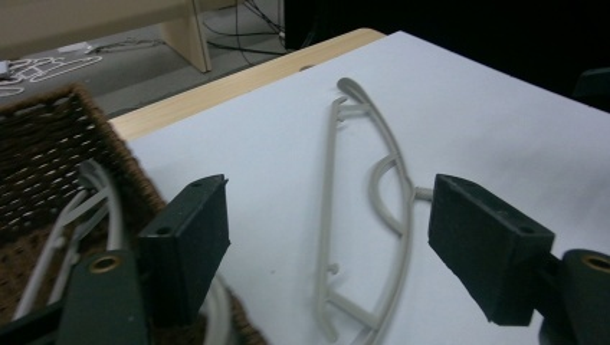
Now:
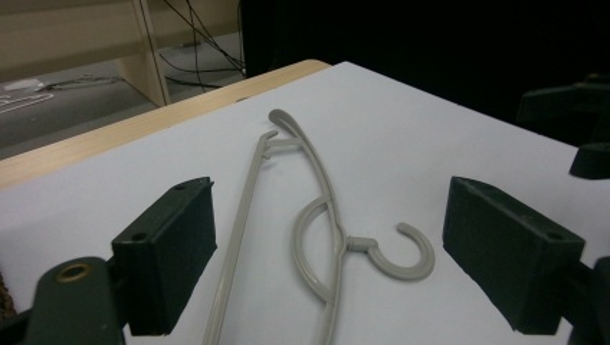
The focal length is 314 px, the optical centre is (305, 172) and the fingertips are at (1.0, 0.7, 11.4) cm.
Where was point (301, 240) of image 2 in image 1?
[376, 188]
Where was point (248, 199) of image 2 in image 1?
[331, 154]
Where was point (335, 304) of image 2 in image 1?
[409, 236]
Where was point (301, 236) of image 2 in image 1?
[376, 185]
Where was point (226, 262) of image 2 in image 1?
[323, 202]
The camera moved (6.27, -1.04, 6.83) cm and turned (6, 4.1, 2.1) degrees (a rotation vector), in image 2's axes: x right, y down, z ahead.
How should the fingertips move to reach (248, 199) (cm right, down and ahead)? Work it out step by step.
Match in image 1: (331, 154)
Lens distortion: small
Without the rotation = (331, 154) rotated by (-6, -4.1, -2.1) degrees = (308, 186)
Parallax in x = 308 - 248 = 60 px
Pixels from centre = 308 - 305 = 3 px
Depth = (focal length * move right - pixels from centre * move ahead) / parallax = (314 * 6.27 - 3 * 6.83) / 60 = (1968.78 - 20.49) / 60 = 1948.29 / 60 = 32.5 cm
Right of the camera = (x - centre x) * depth / focal length = (248 - 305) * 32.5 / 314 = -5.9 cm
Down from the camera = (y - centre y) * depth / focal length = (199 - 172) * 32.5 / 314 = 2.8 cm
From the fingertips = (right, down, depth) - fingertips = (-5.9, 2.8, 32.5) - (1.0, 0.7, 11.4) = (-6.9, 2.1, 21.1) cm
Would the fingertips close on that exact spot? no
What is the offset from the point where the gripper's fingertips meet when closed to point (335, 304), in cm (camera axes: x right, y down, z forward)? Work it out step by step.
Match in image 1: (409, 236)
Lens distortion: small
Without the rotation = (409, 236) rotated by (-6, -4.1, -2.1) degrees = (390, 266)
Parallax in x = 390 - 335 = 55 px
Pixels from centre = 390 - 305 = 85 px
Depth = (focal length * move right - pixels from centre * move ahead) / parallax = (314 * 6.27 - 85 * 6.83) / 55 = (1968.78 - 580.55) / 55 = 1388.23 / 55 = 25.2 cm
Right of the camera = (x - centre x) * depth / focal length = (335 - 305) * 25.2 / 314 = 2.4 cm
Down from the camera = (y - centre y) * depth / focal length = (304 - 172) * 25.2 / 314 = 10.6 cm
From the fingertips = (right, down, depth) - fingertips = (2.4, 10.6, 25.2) - (1.0, 0.7, 11.4) = (1.4, 9.9, 13.8) cm
Would the fingertips close on that exact spot? no
